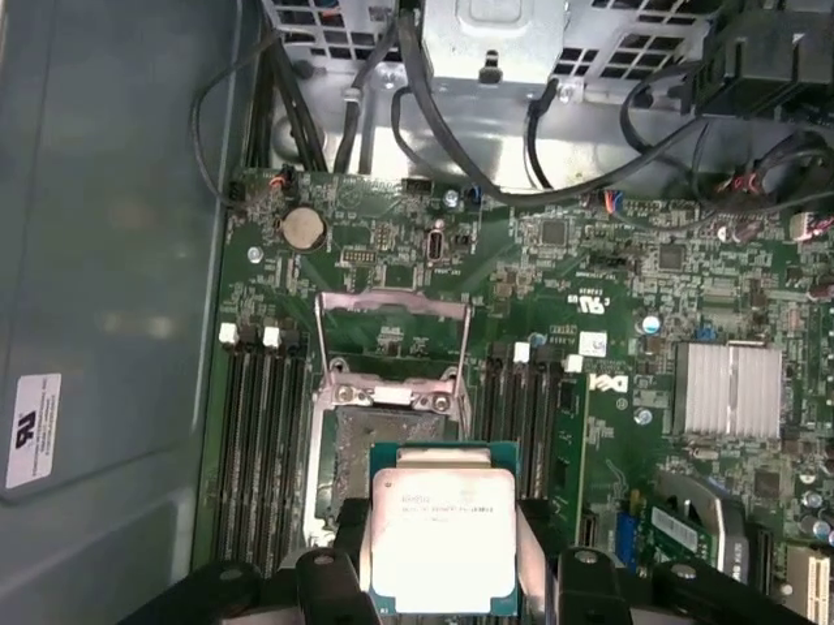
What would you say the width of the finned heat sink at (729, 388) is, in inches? Around 1.8 inches
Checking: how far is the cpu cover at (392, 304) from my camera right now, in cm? Around 25.3 centimeters
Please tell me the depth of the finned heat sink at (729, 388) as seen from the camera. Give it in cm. Around 23.6 centimeters
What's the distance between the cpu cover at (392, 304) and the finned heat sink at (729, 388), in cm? Around 16.1 centimeters
